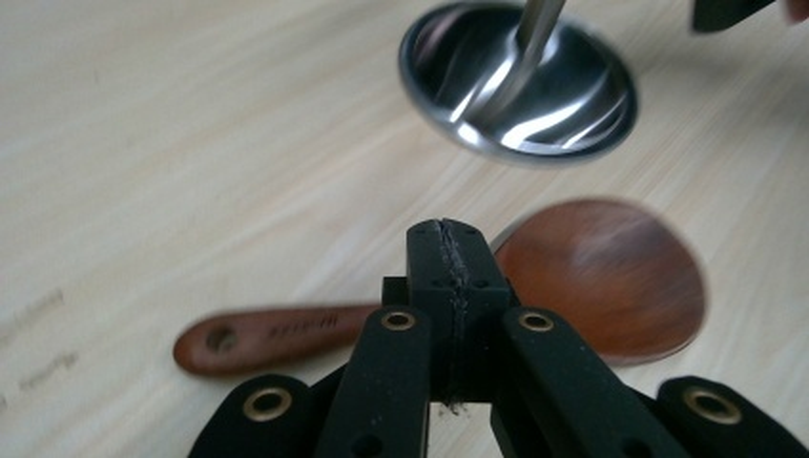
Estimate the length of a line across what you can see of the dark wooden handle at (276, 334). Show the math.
True size: about 2.0 cm
Endpoints: (273, 309), (280, 364)
Size in pixels = sqrt((280 - 273)^2 + (364 - 309)^2) = 55 px
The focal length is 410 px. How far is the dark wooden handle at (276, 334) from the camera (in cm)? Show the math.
Depth = focal length * true size / size in pixels = 410 * 2.0 / 55 = 14.9 cm
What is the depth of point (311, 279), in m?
0.17
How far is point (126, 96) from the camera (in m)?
0.21
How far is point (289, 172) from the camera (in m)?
0.20
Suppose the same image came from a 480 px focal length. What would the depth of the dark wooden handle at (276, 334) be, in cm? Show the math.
Depth = focal length * true size / size in pixels = 480 * 2.0 / 55 = 17.5 cm
